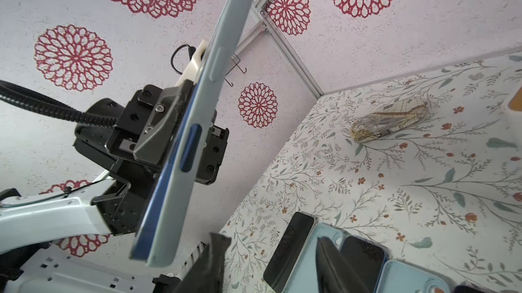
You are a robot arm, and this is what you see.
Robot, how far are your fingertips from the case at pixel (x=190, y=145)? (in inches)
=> Looks like 2.3 inches.
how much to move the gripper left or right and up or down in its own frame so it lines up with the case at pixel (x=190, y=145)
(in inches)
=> Shift 1.5 inches to the left and 1.6 inches up.
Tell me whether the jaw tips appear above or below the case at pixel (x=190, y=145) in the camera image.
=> The jaw tips appear below the case at pixel (x=190, y=145) in the camera image.
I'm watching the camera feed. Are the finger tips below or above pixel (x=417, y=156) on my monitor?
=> The finger tips appear below pixel (x=417, y=156) in the photo.
